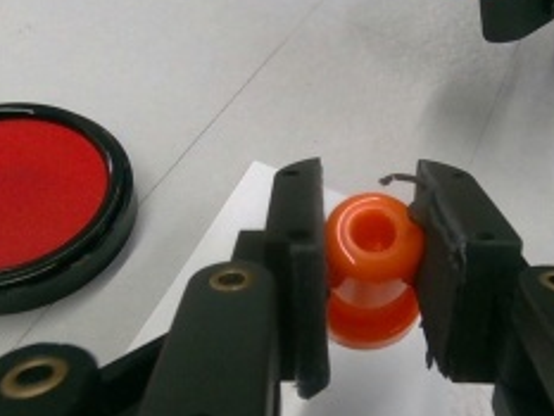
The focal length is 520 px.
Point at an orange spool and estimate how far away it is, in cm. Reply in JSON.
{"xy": [372, 234], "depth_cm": 9.5}
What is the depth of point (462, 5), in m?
0.257
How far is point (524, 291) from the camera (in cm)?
6.6
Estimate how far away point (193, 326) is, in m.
0.061
